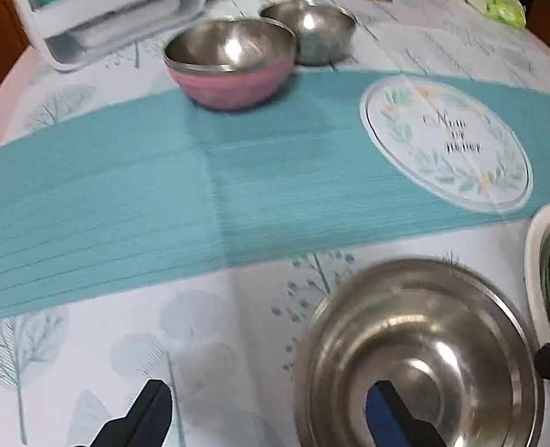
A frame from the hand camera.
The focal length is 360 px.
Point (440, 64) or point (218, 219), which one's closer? point (218, 219)
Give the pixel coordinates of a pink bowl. (230, 59)
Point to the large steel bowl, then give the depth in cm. (423, 385), 19 cm
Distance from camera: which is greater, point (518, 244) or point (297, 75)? point (297, 75)
